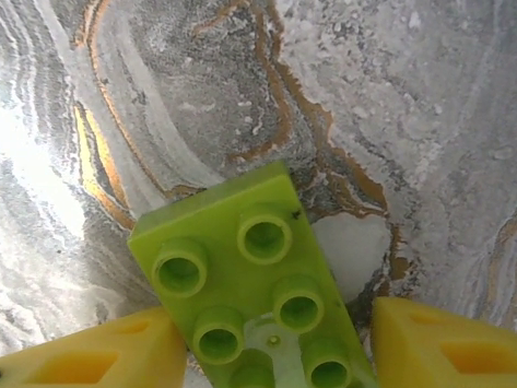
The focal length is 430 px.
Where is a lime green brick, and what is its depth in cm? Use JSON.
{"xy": [232, 260], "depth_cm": 7.7}
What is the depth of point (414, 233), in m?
0.09
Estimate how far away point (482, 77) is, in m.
0.08
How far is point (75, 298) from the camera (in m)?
0.09
